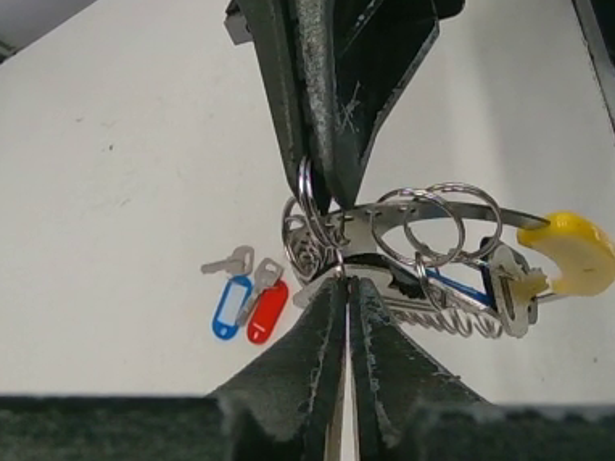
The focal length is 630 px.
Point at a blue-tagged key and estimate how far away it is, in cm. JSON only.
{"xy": [239, 289], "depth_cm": 47.0}
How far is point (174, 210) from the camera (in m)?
0.543
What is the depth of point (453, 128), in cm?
42.1
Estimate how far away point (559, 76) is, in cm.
39.2
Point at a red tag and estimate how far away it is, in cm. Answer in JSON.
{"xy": [271, 305], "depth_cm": 45.0}
